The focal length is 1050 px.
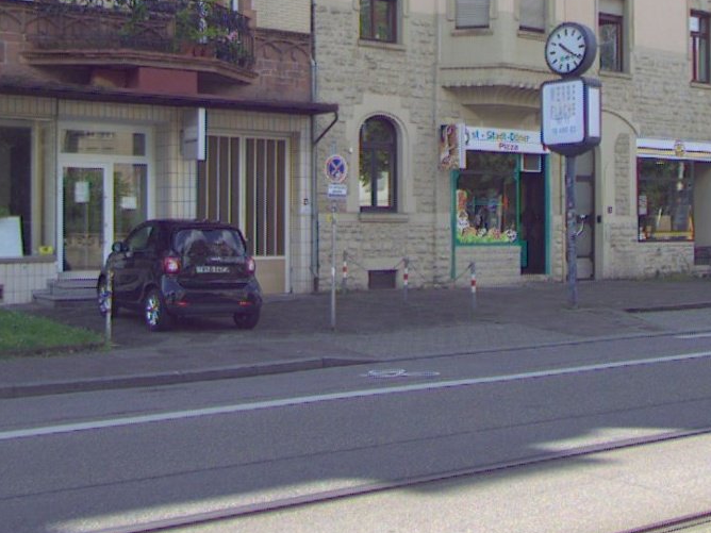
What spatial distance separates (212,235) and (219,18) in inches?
228

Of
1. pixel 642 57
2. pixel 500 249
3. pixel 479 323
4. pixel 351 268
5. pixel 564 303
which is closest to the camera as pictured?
pixel 479 323

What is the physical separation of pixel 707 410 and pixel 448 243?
49.3 ft

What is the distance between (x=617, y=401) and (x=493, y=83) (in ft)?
48.8

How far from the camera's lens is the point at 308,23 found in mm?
21237

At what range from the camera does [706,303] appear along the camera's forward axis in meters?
21.2

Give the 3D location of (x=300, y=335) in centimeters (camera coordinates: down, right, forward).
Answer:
(89, -75, 1411)

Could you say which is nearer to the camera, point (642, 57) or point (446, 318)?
point (446, 318)

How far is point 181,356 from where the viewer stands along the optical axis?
1217 cm

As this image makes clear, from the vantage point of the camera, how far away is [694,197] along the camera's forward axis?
30.3m

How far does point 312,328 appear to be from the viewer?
49.1ft

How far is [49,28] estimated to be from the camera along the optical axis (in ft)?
57.9

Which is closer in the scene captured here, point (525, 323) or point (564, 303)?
point (525, 323)

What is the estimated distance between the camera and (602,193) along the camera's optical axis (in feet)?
88.4

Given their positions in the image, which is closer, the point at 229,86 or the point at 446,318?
the point at 446,318

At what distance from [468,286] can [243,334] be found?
8600 mm

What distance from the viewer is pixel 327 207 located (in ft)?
70.8

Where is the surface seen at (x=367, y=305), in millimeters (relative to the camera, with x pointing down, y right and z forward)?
(636, 179, 17858)

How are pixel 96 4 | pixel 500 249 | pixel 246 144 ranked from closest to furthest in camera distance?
pixel 96 4 → pixel 246 144 → pixel 500 249

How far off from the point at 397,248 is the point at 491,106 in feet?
13.4

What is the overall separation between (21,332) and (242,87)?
9185 mm

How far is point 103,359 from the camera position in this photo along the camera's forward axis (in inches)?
458

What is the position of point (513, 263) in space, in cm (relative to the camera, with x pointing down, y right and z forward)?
(-8, 367, 2491)
